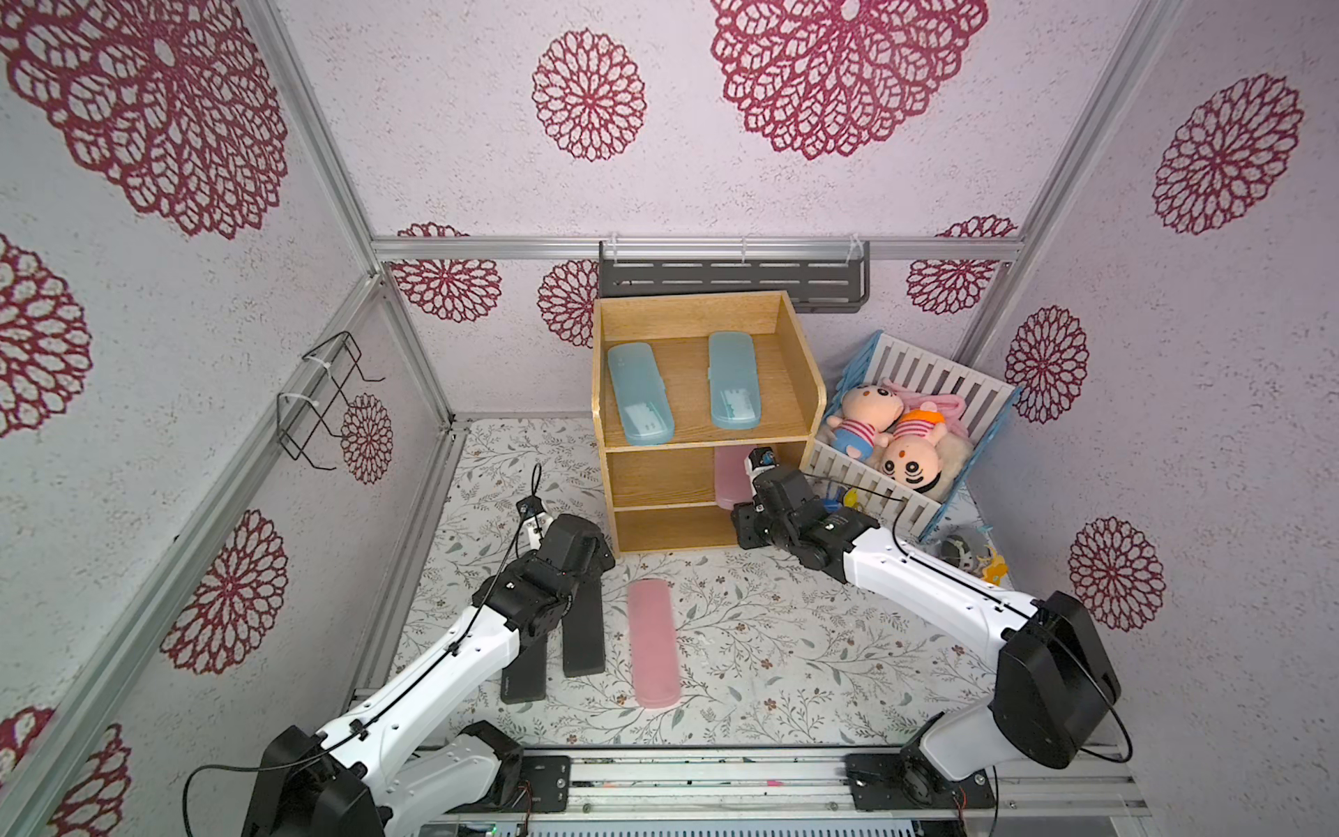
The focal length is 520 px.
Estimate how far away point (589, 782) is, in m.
0.766
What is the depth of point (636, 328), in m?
0.889
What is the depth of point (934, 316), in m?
1.099
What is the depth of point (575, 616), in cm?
91.1
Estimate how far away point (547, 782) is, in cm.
75.6
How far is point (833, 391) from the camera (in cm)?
109.2
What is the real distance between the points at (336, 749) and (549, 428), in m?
0.863
